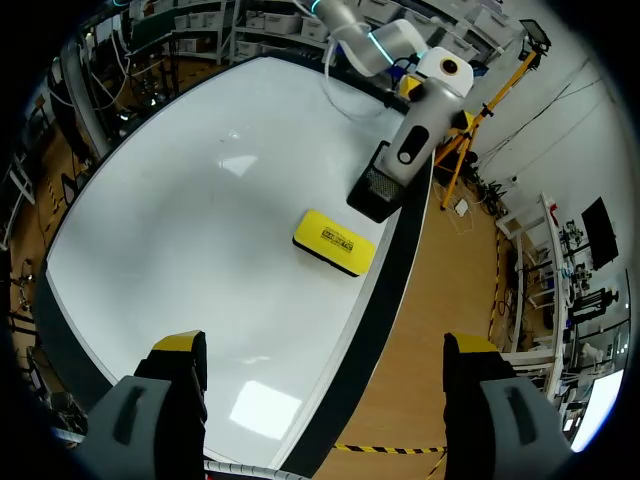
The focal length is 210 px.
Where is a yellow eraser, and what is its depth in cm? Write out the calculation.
Position in the image: (318, 235)
Endpoints: (300, 224), (370, 264)
Span in pixels = sqrt((370 - 300)^2 + (264 - 224)^2) = 81 px
Real span ≈ 10.9 cm
Depth = focal length * real span / span in pixels = 210 * 10.9 / 81 = 28.3 cm
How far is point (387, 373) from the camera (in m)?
1.018
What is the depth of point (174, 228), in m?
0.248
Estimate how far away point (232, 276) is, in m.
0.252
